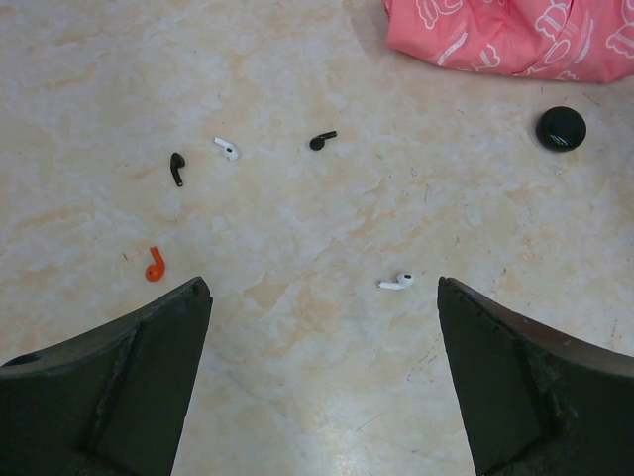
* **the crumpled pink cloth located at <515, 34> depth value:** 0.38 metres
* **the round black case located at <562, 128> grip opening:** 0.05 metres
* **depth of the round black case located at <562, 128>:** 0.39 metres
